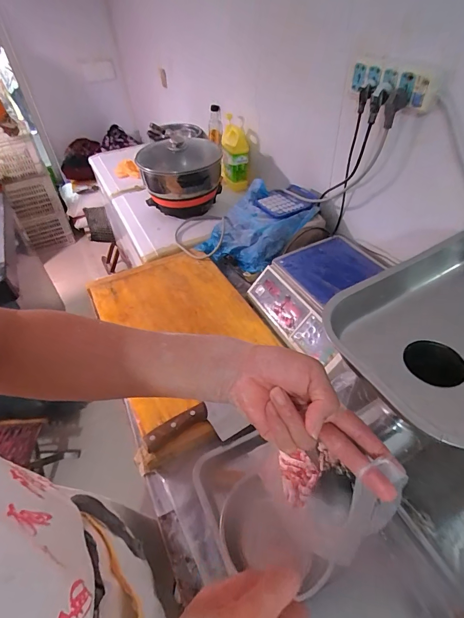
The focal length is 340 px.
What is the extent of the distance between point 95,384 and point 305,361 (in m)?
0.213

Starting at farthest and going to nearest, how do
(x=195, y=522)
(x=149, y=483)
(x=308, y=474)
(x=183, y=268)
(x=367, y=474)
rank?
(x=183, y=268) > (x=149, y=483) > (x=195, y=522) > (x=308, y=474) > (x=367, y=474)

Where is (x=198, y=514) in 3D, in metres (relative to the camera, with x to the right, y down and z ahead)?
(-0.055, 0.340, 0.568)

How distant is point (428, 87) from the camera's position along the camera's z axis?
2.019 ft

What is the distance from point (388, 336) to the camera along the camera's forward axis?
1.197 feet

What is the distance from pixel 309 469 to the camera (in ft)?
1.453

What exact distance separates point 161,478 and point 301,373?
437mm

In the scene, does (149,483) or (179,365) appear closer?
(179,365)

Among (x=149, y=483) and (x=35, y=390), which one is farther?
(x=149, y=483)

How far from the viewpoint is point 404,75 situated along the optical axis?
645 mm

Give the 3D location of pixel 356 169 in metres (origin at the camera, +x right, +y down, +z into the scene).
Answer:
(0.306, -0.344, 0.846)

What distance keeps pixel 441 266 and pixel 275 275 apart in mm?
513

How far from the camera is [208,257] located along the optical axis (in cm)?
107.3

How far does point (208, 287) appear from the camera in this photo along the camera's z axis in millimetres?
963

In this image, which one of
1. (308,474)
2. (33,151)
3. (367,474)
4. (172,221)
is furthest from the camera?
(33,151)

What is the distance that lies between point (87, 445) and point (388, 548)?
1479 mm

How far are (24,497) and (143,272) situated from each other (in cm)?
80.9

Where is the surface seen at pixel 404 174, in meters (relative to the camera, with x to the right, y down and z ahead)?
(0.395, -0.309, 0.789)

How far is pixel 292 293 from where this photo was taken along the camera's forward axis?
867 millimetres

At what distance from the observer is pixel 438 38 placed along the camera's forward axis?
0.647 m

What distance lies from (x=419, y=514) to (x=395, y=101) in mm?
752

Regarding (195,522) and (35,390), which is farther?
(195,522)

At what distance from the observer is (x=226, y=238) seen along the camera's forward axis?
1049 millimetres
